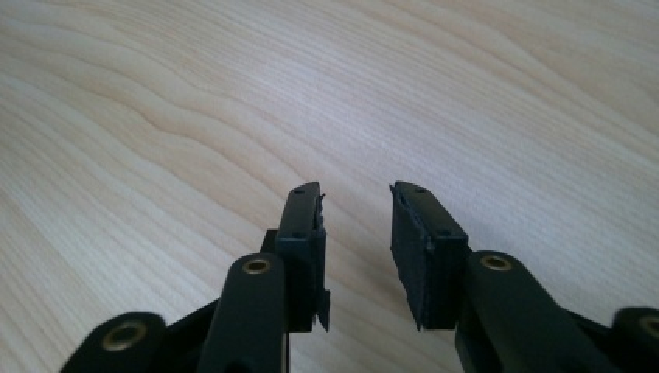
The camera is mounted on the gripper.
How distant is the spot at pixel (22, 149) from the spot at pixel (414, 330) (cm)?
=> That's roughly 20.5 cm.
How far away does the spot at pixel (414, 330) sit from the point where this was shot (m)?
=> The depth is 0.120 m.
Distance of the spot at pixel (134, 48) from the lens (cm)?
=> Approximately 18.5 cm.
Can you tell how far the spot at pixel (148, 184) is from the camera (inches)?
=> Around 6.1 in.
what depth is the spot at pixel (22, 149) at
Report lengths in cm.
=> 17.1 cm, roughly.
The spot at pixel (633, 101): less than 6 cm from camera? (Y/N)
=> N.
